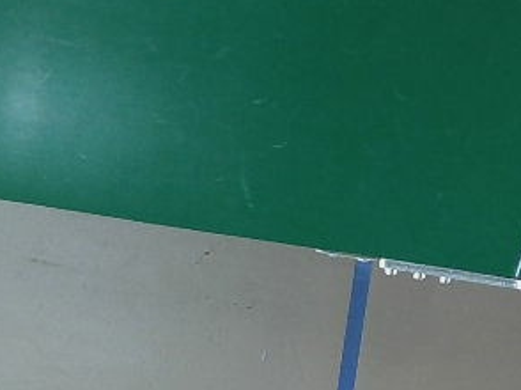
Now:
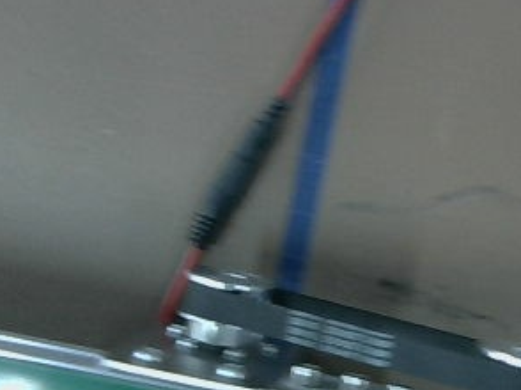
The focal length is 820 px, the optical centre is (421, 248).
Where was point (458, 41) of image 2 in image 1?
out of view
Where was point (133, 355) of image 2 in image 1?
out of view
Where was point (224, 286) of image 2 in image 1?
out of view
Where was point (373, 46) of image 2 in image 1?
out of view
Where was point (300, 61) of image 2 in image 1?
out of view
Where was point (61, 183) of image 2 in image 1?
out of view
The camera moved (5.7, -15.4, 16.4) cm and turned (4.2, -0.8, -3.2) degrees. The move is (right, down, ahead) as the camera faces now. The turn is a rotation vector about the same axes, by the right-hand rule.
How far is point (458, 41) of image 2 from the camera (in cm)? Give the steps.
In image 1: out of view, so can't triangulate
Depth by eye ≈ 29.2 cm
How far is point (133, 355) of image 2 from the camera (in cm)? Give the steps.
In image 1: out of view, so can't triangulate
Depth by eye ≈ 24.0 cm
